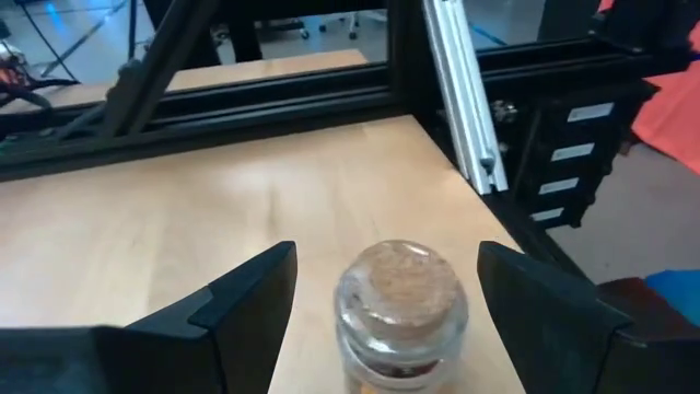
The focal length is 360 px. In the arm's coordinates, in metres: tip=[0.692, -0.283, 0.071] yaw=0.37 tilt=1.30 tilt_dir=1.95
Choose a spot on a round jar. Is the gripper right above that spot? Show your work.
Round jar: pixel (401, 301)
Going straight down, the gripper lands at: (385, 262)
Offset right in the picture ≈ 0.003 m
Offset up in the picture ≈ -0.016 m
Picture right, in the arm's axes = (cos(yaw), sin(yaw)) = (cos(0.37), sin(0.37)) = (0.932, 0.362)
Picture up, in the arm's axes = (-sin(yaw), cos(yaw)) = (-0.362, 0.932)
Move = offset right · picture right + offset up · picture up = 0.003 · (0.932, 0.362) + (-0.016) · (-0.362, 0.932) = (0.009, -0.014) m
Goal = tip + move = (0.692, -0.283) + (0.009, -0.014) = (0.701, -0.297) m
Length of the move = √(0.009² + (-0.014)²) = 0.017 m
Lined up (within 0.02 m)? 0.017 < 0.02, so yes
